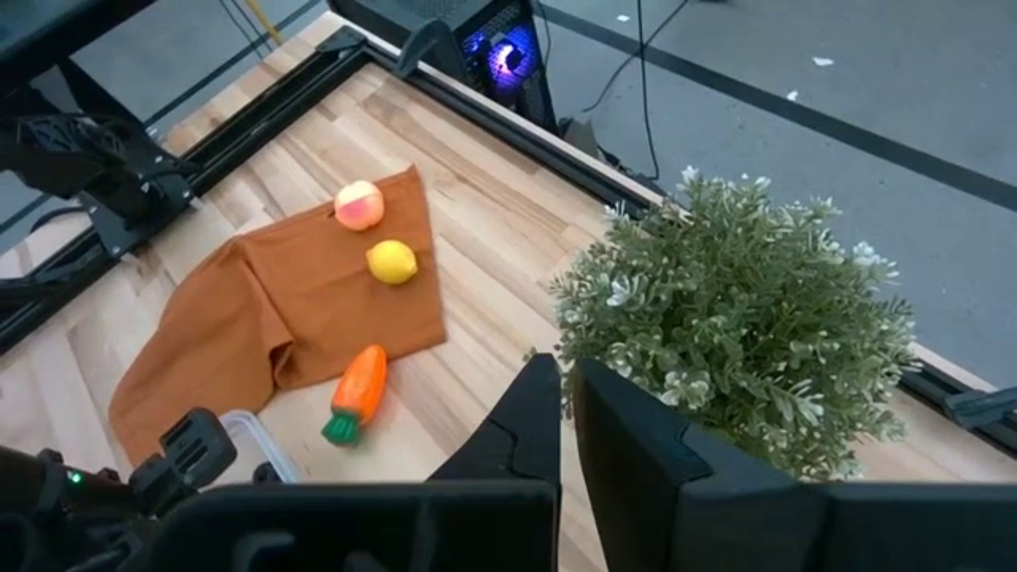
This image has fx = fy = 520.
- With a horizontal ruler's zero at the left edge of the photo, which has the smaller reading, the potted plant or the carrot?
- the carrot
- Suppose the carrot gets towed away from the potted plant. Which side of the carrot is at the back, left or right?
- right
